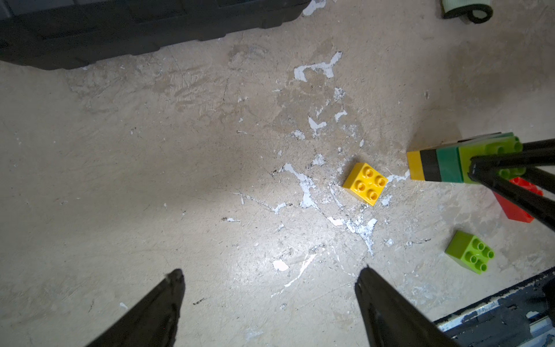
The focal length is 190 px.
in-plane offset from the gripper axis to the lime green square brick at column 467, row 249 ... right by 22 centimeters, then down by 9 centimeters
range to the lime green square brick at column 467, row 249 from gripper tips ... 25 centimeters
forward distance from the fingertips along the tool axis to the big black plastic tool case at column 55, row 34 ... 11 centimeters
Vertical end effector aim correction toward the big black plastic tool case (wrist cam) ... up
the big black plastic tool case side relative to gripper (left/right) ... left
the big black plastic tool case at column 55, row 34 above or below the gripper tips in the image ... above
